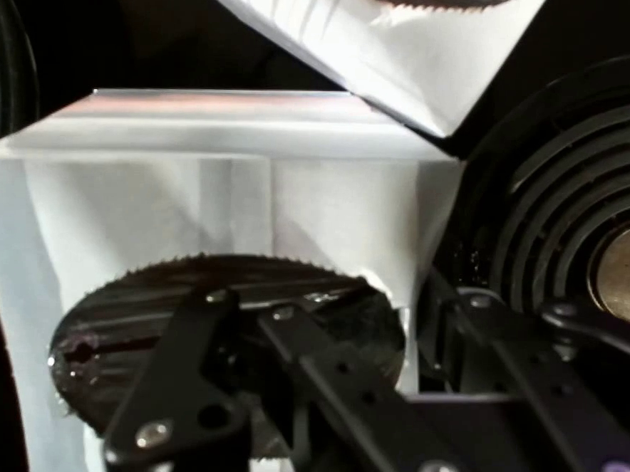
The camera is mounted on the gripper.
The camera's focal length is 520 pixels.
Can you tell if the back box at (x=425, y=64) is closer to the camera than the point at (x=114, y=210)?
No.

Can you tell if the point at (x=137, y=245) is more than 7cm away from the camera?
Yes.

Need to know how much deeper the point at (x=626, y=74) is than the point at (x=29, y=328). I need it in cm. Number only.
13.6

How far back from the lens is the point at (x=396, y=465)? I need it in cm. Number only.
7.1

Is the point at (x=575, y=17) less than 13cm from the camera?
No.

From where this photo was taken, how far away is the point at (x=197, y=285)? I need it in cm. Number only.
14.1

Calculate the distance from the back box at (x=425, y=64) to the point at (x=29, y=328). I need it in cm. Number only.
13.7

